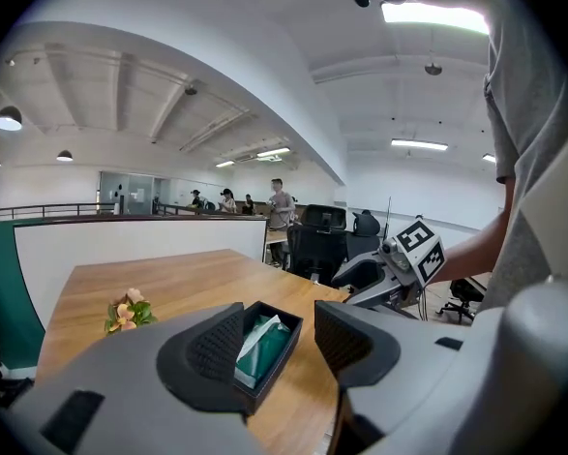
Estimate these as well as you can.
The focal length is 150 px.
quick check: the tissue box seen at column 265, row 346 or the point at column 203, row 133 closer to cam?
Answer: The tissue box seen at column 265, row 346
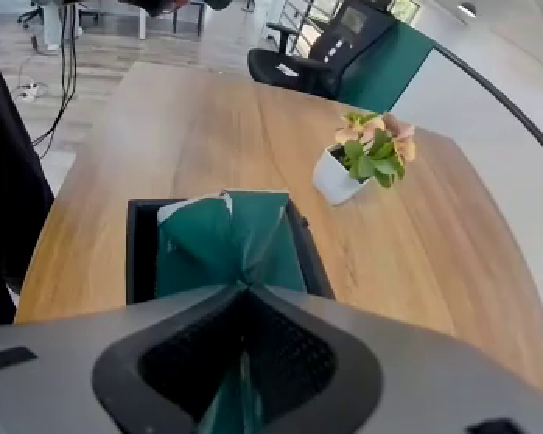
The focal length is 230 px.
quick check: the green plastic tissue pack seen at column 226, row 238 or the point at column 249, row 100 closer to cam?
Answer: The green plastic tissue pack seen at column 226, row 238
